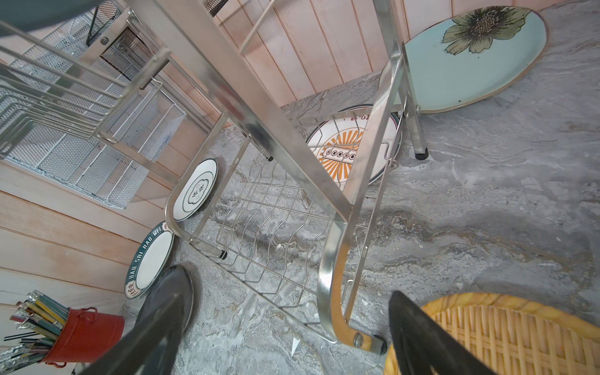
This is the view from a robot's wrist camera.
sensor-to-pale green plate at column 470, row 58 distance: 32 cm
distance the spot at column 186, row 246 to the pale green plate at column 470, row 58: 66 cm
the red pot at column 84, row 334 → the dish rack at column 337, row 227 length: 63 cm
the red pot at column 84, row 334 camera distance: 46 cm
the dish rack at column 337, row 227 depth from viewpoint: 14 cm
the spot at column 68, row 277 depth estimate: 56 cm
